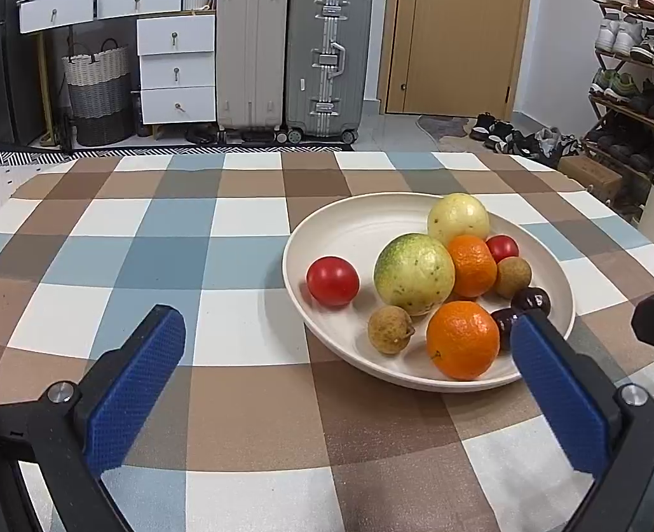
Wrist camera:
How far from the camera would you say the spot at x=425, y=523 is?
16.3 cm
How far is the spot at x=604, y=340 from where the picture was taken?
26.1 cm
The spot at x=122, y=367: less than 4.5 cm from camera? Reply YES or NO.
NO
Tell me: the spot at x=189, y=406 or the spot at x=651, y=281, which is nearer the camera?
the spot at x=189, y=406
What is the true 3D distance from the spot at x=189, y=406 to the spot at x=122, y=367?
15.0 cm
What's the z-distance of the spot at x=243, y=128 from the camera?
198.6 cm
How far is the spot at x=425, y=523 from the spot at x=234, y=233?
28.7 cm
